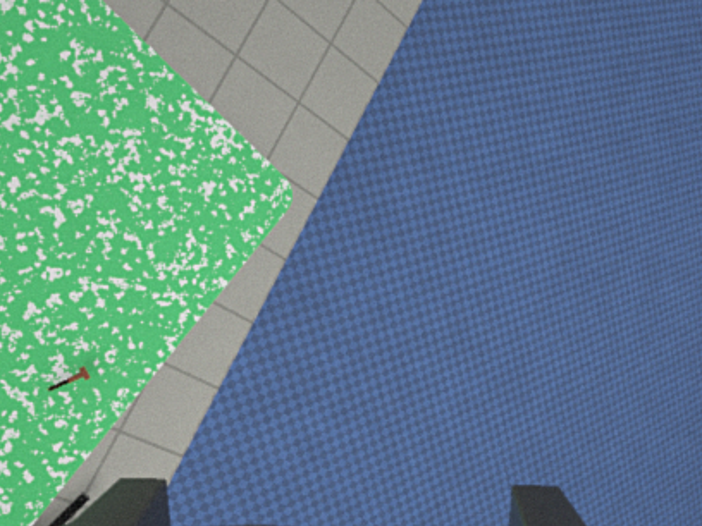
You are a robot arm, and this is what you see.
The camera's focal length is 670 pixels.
Please say if the bolt at (71, 379) is on the left or right of the tool.
left
Please say if the bolt at (67, 513) is on the left or right of the tool.
left
Please say if the spot at pixel (52, 98) is on the left or right of the tool.
left
Please say if the spot at pixel (24, 521) is on the left or right of the tool.
left
